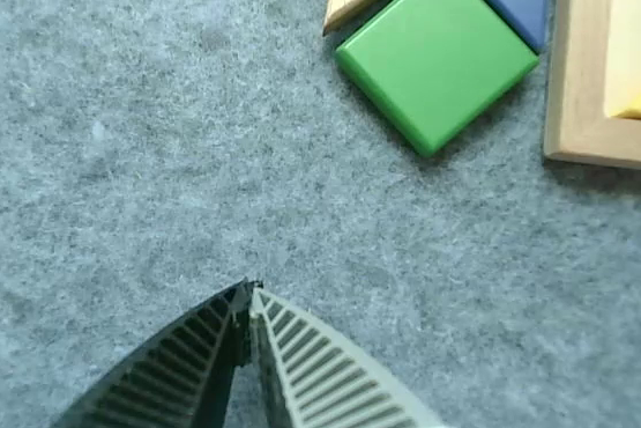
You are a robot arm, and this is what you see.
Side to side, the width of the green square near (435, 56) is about 36 mm.
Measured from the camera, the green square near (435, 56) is 127 mm away.
